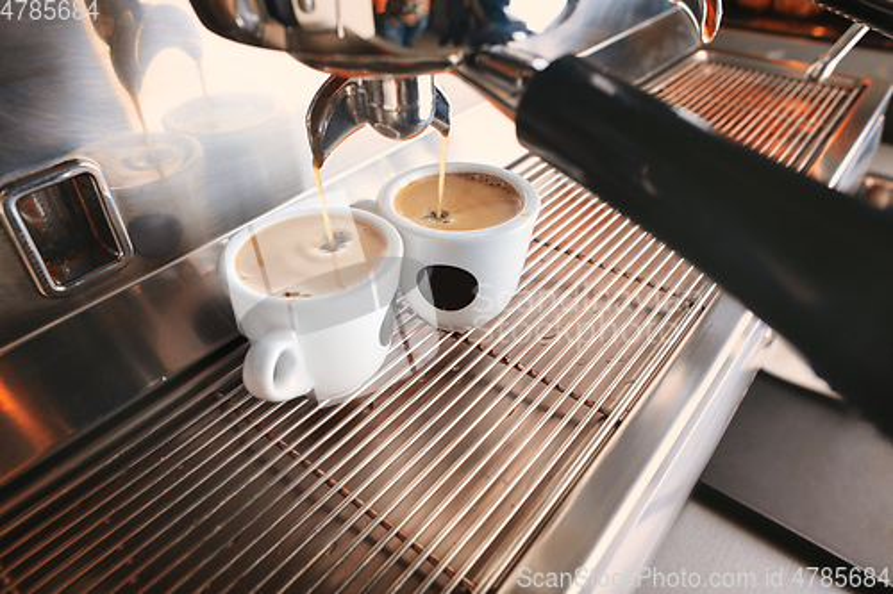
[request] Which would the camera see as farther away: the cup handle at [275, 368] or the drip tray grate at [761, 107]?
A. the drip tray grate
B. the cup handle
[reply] A
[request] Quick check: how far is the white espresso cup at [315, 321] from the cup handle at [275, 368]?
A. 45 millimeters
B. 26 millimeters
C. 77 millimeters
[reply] B
